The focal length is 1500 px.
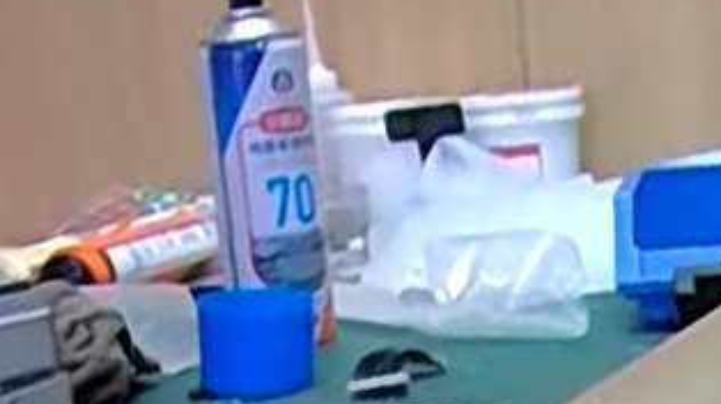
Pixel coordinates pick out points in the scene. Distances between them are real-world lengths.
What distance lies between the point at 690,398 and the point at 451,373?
1.454ft

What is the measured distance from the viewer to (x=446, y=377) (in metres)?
0.827

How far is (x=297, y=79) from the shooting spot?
0.908m

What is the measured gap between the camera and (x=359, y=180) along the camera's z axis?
4.756ft

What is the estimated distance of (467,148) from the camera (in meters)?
1.389

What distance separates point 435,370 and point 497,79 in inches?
29.47

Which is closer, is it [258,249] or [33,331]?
[33,331]

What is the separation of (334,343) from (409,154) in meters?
0.537

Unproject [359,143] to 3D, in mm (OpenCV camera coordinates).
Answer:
(-1, -56, 1437)

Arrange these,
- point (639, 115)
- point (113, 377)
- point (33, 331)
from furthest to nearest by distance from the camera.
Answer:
point (639, 115)
point (113, 377)
point (33, 331)

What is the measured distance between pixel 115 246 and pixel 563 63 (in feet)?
1.846

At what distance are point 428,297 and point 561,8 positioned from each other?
60.7 cm

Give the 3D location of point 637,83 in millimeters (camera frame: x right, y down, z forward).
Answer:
(245, -105, 1330)

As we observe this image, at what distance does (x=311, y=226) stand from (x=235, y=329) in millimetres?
97

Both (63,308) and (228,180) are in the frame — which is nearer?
(63,308)

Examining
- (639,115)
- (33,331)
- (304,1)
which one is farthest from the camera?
(304,1)

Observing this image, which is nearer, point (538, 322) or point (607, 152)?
point (538, 322)

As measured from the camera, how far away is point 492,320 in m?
0.962

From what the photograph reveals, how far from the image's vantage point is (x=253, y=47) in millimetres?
893

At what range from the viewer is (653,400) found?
15.62 inches

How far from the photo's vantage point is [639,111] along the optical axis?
133.9 centimetres

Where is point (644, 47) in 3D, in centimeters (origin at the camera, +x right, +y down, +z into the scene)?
(24.6, -13.5, 130.5)

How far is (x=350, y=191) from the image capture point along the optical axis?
1458mm
